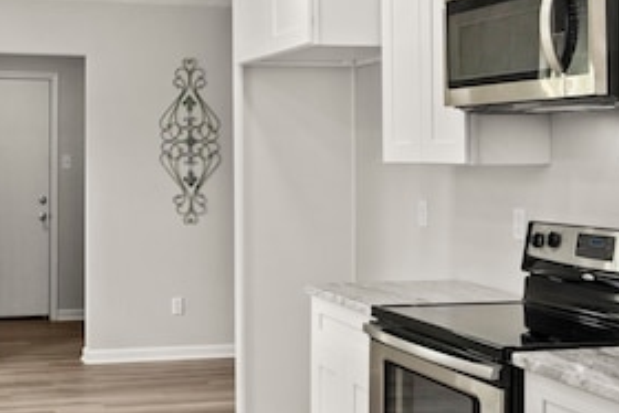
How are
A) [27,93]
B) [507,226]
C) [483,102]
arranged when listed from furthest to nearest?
[27,93] > [507,226] > [483,102]

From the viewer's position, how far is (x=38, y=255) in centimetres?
799

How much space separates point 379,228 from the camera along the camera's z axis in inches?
188

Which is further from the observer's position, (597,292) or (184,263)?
(184,263)

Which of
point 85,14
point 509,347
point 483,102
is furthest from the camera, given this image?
point 85,14

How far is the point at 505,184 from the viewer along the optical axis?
3.75m

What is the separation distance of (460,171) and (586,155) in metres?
0.80

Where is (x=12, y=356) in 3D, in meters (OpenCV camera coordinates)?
(-1.99, 1.02, 6.60)

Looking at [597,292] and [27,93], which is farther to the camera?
[27,93]

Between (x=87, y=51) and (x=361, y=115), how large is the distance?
233 cm

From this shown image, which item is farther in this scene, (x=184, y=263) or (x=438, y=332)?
(x=184, y=263)

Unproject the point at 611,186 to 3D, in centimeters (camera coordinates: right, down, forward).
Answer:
(90, -6, 322)

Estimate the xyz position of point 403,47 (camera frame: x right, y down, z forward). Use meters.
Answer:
(0.34, -0.59, 3.78)

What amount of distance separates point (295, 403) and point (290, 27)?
1833mm

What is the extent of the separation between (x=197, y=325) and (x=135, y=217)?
85 cm

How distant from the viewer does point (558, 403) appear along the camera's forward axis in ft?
8.11

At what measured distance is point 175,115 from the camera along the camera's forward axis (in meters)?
6.67

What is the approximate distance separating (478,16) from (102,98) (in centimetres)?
378

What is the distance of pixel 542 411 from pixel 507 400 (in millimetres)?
98

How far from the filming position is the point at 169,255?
6.66 meters

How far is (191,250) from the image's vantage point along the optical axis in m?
6.72

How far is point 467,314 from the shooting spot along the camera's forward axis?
3.14m

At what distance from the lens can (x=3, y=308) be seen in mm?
7924
